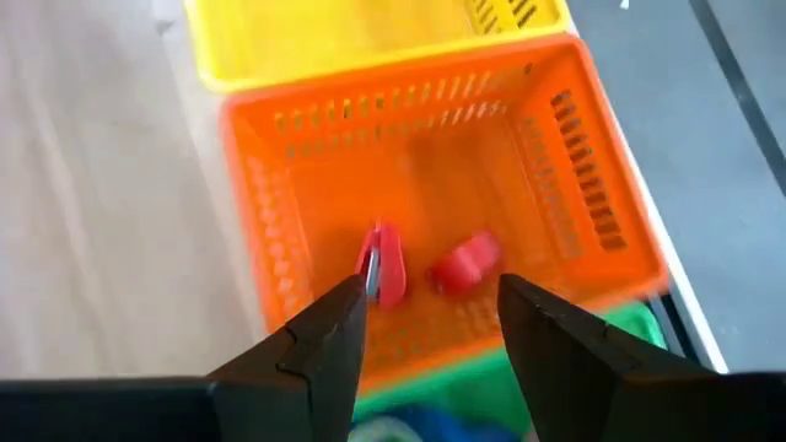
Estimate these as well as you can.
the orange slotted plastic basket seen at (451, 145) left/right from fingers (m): right 0.016
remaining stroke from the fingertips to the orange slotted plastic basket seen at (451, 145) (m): 0.117
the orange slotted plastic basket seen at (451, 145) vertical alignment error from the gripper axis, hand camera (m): up 0.019
